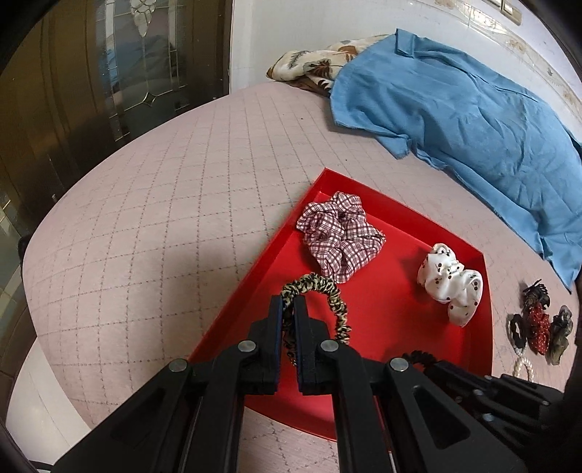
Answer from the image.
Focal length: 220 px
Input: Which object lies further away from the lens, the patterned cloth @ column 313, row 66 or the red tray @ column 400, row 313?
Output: patterned cloth
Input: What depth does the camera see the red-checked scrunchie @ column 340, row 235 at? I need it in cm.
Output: 19
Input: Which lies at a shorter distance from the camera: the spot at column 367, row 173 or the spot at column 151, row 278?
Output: spot at column 151, row 278
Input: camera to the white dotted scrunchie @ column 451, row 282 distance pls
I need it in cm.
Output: 16
